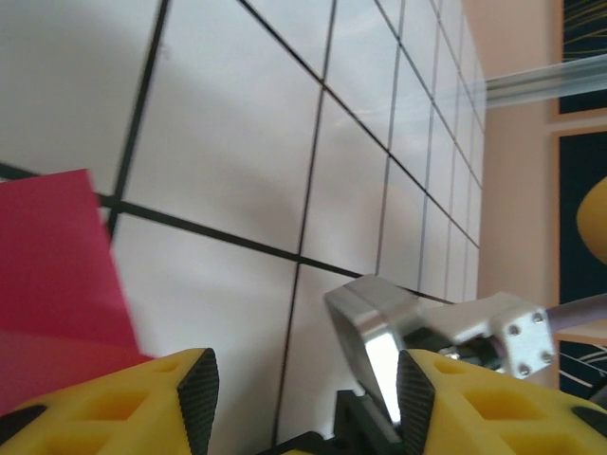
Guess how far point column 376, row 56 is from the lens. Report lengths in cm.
27.1 cm
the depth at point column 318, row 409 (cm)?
21.0 cm
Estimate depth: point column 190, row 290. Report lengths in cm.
13.8 cm
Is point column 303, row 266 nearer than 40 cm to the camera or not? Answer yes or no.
Yes
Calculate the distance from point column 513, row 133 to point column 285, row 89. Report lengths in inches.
25.4 in
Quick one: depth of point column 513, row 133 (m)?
0.681 m
